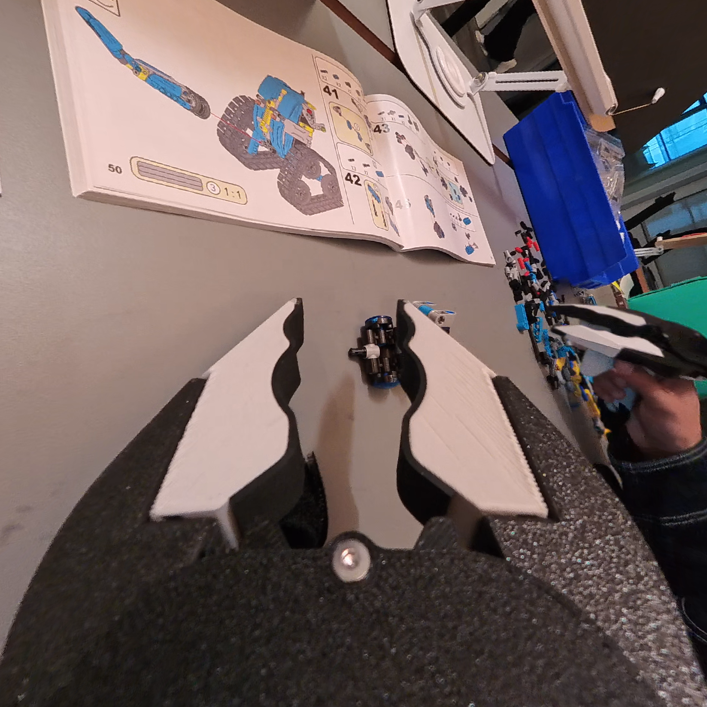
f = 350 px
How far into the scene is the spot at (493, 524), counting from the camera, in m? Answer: It's roughly 0.062 metres from the lens.
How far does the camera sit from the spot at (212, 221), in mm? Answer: The camera is 148 millimetres from the spot at (212, 221).
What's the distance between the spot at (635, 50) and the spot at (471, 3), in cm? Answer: Looks like 214.4 centimetres.
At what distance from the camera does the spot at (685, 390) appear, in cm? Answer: It's roughly 35.6 centimetres from the lens.
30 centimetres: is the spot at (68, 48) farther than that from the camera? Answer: No
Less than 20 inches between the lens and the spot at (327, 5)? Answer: Yes
